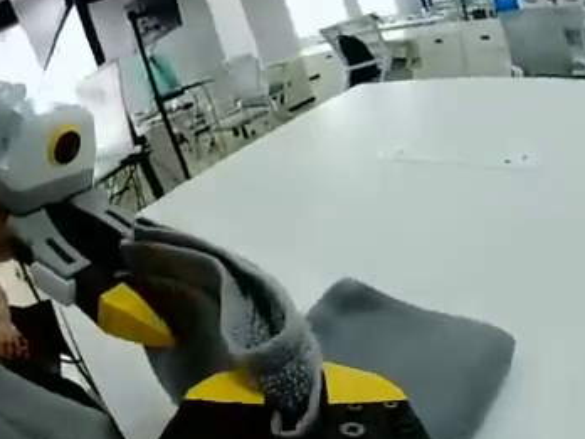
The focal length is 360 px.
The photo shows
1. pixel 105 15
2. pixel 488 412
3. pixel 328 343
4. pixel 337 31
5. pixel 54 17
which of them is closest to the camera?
pixel 488 412

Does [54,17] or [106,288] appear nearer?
[106,288]

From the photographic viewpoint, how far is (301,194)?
0.60 m

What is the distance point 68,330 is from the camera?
0.46m

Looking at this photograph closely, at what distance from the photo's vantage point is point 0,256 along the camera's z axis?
20.4cm

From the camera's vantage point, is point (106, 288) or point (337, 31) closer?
point (106, 288)

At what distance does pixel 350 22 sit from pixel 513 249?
2.82 m

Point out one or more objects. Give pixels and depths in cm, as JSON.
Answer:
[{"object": "table", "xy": [572, 202], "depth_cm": 34.8}, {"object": "towel", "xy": [236, 303], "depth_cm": 12.3}]

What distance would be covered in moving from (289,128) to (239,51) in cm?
390.8

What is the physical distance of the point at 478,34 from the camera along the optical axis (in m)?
2.16

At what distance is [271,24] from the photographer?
4.22 meters

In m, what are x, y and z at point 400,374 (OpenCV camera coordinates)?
(0.082, 0.118, 0.244)

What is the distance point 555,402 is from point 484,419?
0.189 feet

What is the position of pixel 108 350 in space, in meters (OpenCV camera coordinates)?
(-0.232, 0.169, 0.385)

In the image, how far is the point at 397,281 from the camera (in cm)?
35.4

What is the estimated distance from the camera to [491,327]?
0.25 m

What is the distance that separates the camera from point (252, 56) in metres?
3.33

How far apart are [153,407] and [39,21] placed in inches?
38.62
